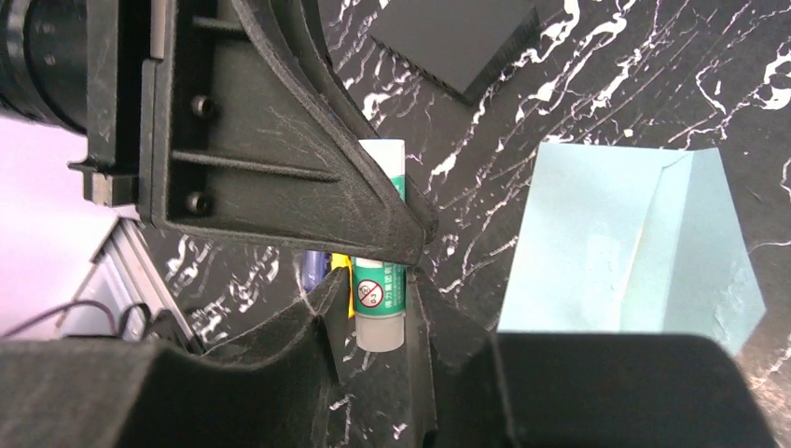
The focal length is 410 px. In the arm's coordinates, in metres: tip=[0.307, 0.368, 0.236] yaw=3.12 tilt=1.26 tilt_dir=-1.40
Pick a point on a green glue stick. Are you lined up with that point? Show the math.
Green glue stick: at (377, 277)
Where the gripper would land, going straight down: (374, 276)
Error right in the picture ≈ 0.007 m
Error up in the picture ≈ -0.003 m
Picture right, in the arm's axes = (cos(yaw), sin(yaw)) = (cos(3.12), sin(3.12)) = (-1.000, 0.022)
Picture up, in the arm's axes = (-sin(yaw), cos(yaw)) = (-0.022, -1.000)
Move = error right × picture right + error up × picture up = 0.007 × (-1.000, 0.022) + (-0.003) × (-0.022, -1.000) = (-0.007, 0.003) m
New position = tip + move = (0.307, 0.368) + (-0.007, 0.003) = (0.300, 0.371) m
Distance to move = √((-0.007)² + 0.003²) = 0.008 m
Lined up (within 0.02 m)? 0.008 < 0.02, so yes
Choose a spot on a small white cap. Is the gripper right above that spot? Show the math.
Small white cap: at (380, 330)
Where the gripper would land, going straight down: (374, 276)
Error right in the picture ≈ 0.001 m
Error up in the picture ≈ -0.020 m
Picture right, in the arm's axes = (cos(yaw), sin(yaw)) = (cos(3.12), sin(3.12)) = (-1.000, 0.022)
Picture up, in the arm's axes = (-sin(yaw), cos(yaw)) = (-0.022, -1.000)
Move = error right × picture right + error up × picture up = 0.001 × (-1.000, 0.022) + (-0.020) × (-0.022, -1.000) = (-0.001, 0.020) m
New position = tip + move = (0.307, 0.368) + (-0.001, 0.020) = (0.306, 0.388) m
Distance to move = √((-0.001)² + 0.020²) = 0.02002 m
Lined up (within 0.02 m)? 0.02002 ≥ 0.02, so no
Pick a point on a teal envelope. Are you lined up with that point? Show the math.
Teal envelope: at (630, 265)
Where the gripper would land, going straight down: (374, 276)
Error right in the picture ≈ 0.084 m
Error up in the picture ≈ 0.037 m
Picture right, in the arm's axes = (cos(yaw), sin(yaw)) = (cos(3.12), sin(3.12)) = (-1.000, 0.022)
Picture up, in the arm's axes = (-sin(yaw), cos(yaw)) = (-0.022, -1.000)
Move = error right × picture right + error up × picture up = 0.084 × (-1.000, 0.022) + 0.037 × (-0.022, -1.000) = (-0.085, -0.035) m
New position = tip + move = (0.307, 0.368) + (-0.085, -0.035) = (0.222, 0.333) m
Distance to move = √((-0.085)² + (-0.035)²) = 0.092 m
Lined up (within 0.02 m)? 0.092 ≥ 0.02, so no
